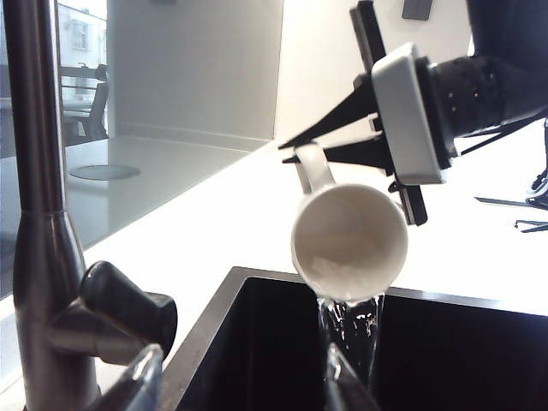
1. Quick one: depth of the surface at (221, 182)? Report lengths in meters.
About 0.760 meters.
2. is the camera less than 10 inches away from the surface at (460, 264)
No.
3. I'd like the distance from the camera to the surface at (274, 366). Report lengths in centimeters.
About 49.1 centimeters.
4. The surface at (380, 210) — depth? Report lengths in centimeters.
About 31.3 centimeters.
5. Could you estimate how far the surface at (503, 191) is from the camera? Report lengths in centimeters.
About 332.5 centimeters.
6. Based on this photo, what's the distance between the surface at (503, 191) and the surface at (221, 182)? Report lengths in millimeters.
About 3260 millimeters.
